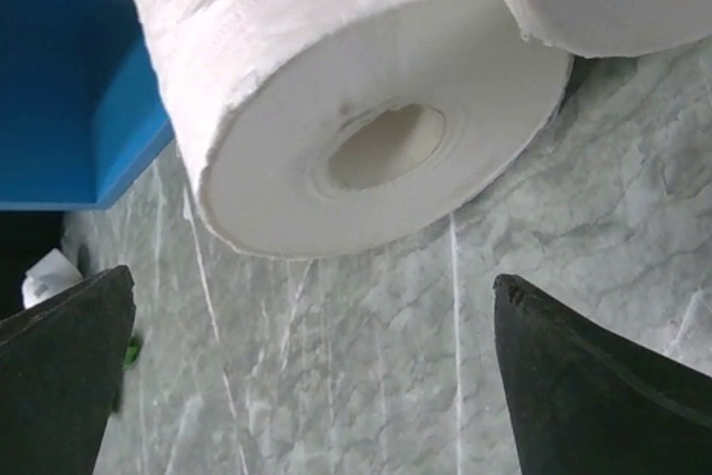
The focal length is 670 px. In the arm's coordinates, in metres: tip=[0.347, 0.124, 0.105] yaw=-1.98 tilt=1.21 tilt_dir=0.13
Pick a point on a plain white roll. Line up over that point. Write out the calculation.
Plain white roll: pixel (362, 91)
Spot straight below the gripper: (563, 274)
Error right in the picture ≈ 0.002 m
Error up in the picture ≈ 0.045 m
Picture right, in the arm's axes = (cos(yaw), sin(yaw)) = (cos(-1.98), sin(-1.98)) = (-0.398, -0.917)
Picture up, in the arm's axes = (-sin(yaw), cos(yaw)) = (0.917, -0.398)
Move = error right * picture right + error up * picture up = 0.002 * (-0.398, -0.917) + 0.045 * (0.917, -0.398) = (0.040, -0.020) m
New position = tip + move = (0.347, 0.124) + (0.040, -0.020) = (0.387, 0.104) m
Length of the move = sqrt(0.040^2 + (-0.020)^2) = 0.045 m
Lined up before the move (within 0.02 m)? 0.045 >= 0.02, so no
